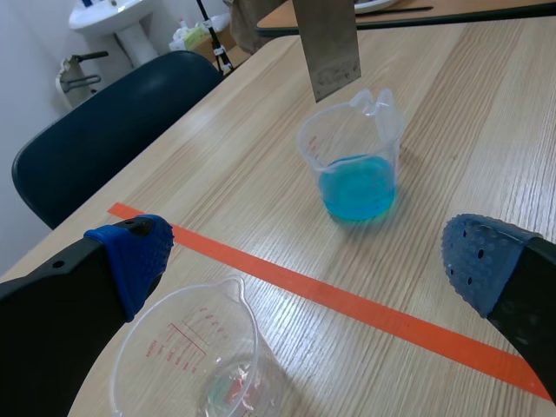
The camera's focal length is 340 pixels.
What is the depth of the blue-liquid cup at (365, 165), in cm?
32.5
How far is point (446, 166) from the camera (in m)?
0.353
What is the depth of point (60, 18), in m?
2.014
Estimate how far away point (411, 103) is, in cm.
44.6
